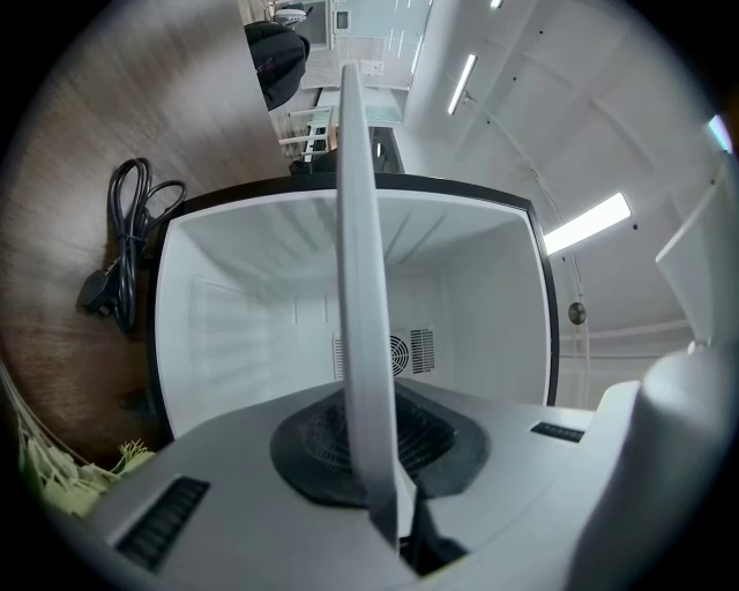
The z-distance from the camera to the shelf near (351, 232) is 7.2 cm.
Measured from the camera, pixel (318, 357) is 30.5 cm away.
The real-world distance between pixel (221, 260) and the shelf near (351, 232) is approximately 20.7 cm.
In the comparison between pixel (506, 245) and pixel (251, 324), the closer to the camera is pixel (506, 245).
Pixel (221, 260) is at a depth of 17.7 cm.
The distance from the camera to pixel (304, 336) is 30.7 cm.
